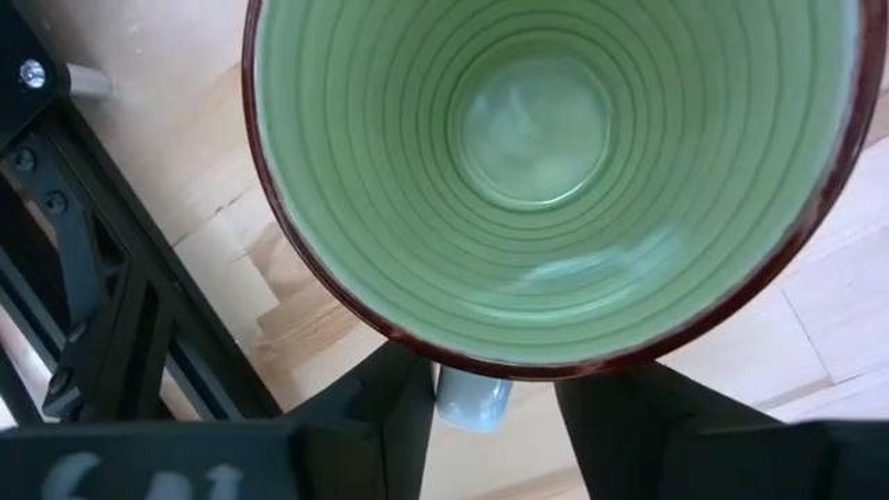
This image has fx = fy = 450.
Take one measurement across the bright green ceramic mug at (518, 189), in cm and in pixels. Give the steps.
Physical span ≈ 7.8 cm
Edge pixels: (267, 189), (839, 189)
Span in pixels = 839 − 267 = 572 px
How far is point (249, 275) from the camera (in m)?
0.193
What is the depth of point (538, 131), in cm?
12.0
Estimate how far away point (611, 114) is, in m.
0.110
